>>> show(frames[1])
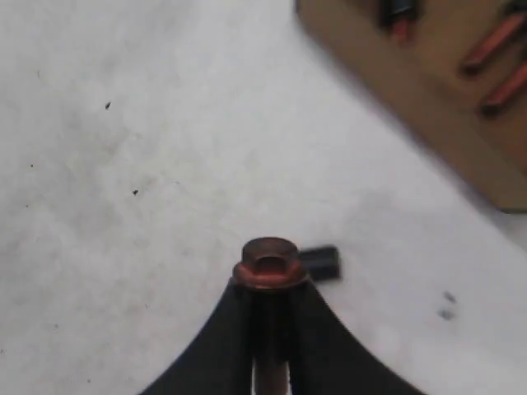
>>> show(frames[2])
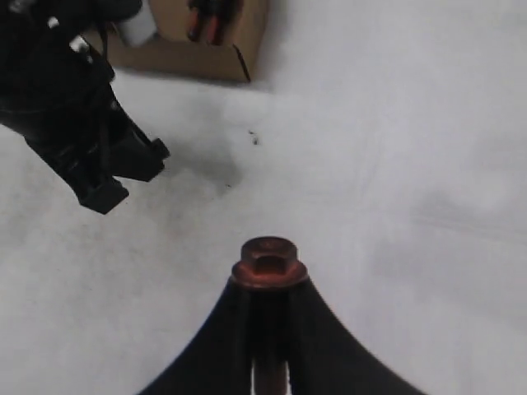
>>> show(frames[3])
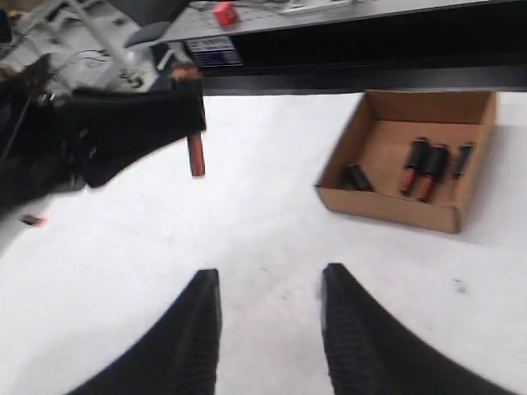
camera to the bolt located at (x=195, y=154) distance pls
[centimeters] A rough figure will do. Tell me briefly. 27 centimetres, roughly.
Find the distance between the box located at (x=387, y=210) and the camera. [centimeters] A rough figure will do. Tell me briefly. It's about 46 centimetres away.
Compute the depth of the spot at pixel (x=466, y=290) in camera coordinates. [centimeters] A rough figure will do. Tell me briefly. 40 centimetres.
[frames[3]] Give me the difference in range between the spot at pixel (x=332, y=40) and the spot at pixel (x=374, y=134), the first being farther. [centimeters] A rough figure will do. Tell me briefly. Roughly 14 centimetres farther from the camera.
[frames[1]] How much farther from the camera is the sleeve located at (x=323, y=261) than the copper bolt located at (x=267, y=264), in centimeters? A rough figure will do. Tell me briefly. About 13 centimetres further away.
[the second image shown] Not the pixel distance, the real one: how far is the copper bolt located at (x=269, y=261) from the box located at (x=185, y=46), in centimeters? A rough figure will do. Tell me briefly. They're about 28 centimetres apart.
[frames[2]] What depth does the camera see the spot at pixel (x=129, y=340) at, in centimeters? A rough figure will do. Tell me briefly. 33 centimetres.
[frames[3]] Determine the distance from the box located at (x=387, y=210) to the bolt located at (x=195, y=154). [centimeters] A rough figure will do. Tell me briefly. Looks like 27 centimetres.
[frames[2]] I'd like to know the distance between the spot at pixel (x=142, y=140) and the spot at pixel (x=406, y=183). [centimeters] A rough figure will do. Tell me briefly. My estimate is 20 centimetres.
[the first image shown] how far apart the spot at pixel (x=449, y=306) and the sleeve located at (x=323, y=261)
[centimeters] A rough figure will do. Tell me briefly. They're about 8 centimetres apart.
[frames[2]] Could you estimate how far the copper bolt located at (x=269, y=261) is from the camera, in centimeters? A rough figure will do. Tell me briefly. About 10 centimetres.
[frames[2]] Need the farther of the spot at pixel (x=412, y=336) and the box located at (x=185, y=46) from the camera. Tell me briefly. Probably the box located at (x=185, y=46).
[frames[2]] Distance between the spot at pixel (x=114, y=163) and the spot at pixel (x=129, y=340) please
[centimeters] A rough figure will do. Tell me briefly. Close to 15 centimetres.
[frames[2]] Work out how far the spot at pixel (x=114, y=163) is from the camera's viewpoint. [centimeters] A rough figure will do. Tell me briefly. Its depth is about 29 centimetres.
